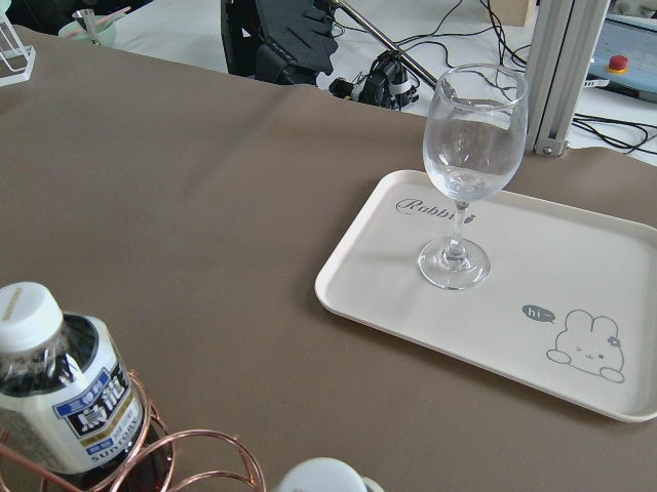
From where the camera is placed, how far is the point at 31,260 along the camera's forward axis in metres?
0.543

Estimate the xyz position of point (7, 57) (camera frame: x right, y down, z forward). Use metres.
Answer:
(-0.625, -0.363, 0.916)

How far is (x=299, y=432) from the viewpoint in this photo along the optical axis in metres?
0.381

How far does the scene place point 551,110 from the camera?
21.49 inches

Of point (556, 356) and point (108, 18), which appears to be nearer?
point (556, 356)

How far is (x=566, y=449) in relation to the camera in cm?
35.5

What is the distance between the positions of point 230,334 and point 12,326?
23.3 cm

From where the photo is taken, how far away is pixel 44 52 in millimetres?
946

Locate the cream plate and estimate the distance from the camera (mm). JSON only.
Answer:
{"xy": [555, 257], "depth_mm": 477}

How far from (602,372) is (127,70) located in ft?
2.830

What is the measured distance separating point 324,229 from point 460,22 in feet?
2.738

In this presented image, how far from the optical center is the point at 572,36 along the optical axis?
1.583 feet

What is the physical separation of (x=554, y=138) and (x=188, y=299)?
0.460 m

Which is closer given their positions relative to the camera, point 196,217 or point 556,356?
point 556,356

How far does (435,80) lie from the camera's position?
2.894 feet

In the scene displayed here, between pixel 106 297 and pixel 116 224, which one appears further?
pixel 116 224

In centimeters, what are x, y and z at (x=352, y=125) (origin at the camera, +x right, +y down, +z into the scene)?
(3.2, -16.9, 67.2)

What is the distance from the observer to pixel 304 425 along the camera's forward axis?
38.4 cm
